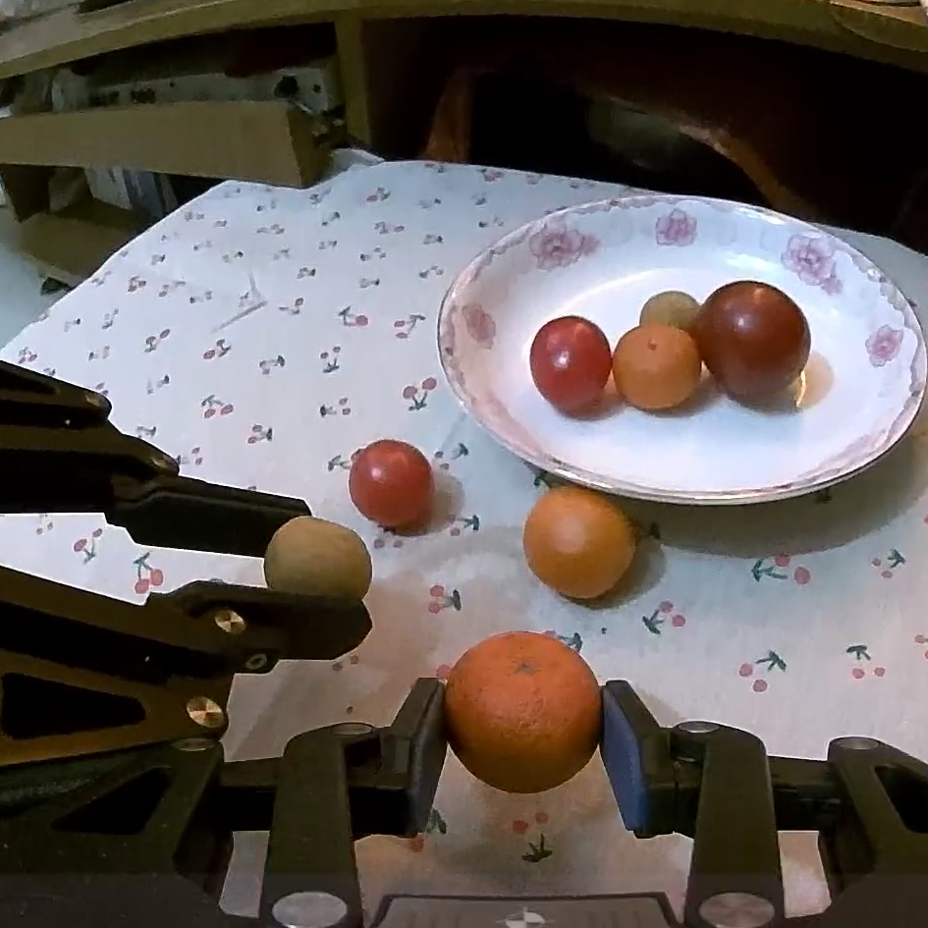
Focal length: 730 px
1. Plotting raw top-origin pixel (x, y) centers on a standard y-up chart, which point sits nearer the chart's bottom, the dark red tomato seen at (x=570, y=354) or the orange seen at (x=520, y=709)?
the dark red tomato
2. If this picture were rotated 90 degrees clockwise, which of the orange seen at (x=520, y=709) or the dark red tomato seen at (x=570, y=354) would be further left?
the orange
